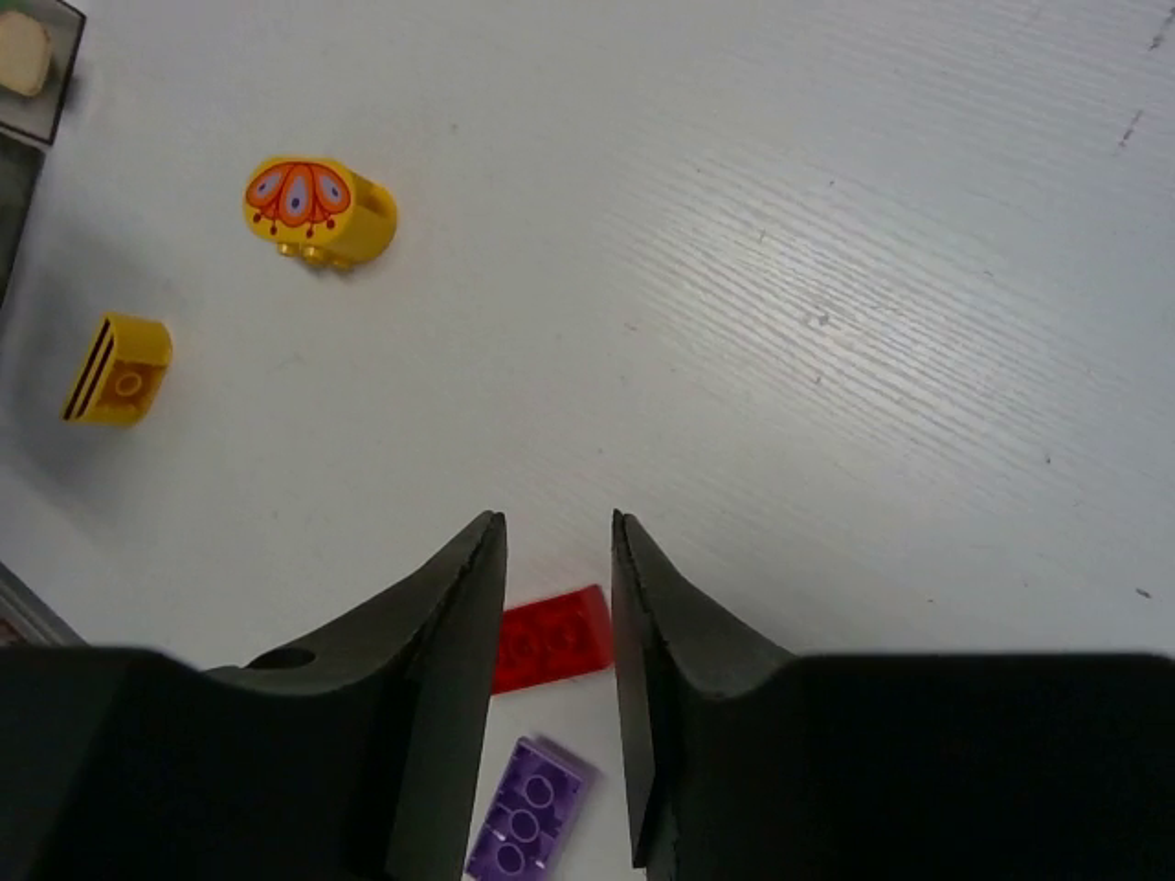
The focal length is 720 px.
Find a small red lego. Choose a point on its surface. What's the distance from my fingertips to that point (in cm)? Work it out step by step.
Where the fingertips would meet: at (557, 531), depth ≈ 14.9 cm
Small red lego: at (557, 637), depth ≈ 28.7 cm
Forward = object depth - fingertip depth = 28.7 - 14.9 = 13.8 cm
Right of the fingertips ≈ -0.6 cm
Down from the fingertips ≈ 5.8 cm
Straight-line distance = √(forward² + right² + down²) = √(13.8² + (-0.6)² + 5.8²) = 15.0 cm
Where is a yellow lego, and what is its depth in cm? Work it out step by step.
Location: (324, 215)
Edges: (249, 185), (390, 238)
Apparent span = √((390 - 249)² + (238 - 185)²) = 151 px
True span ≈ 6.8 cm
Distance from the camera = focal length · true span / apparent span = 720 · 6.8 / 151 = 32.4 cm
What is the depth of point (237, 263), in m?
0.374
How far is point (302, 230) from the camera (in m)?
0.320
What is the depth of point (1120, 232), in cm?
24.1
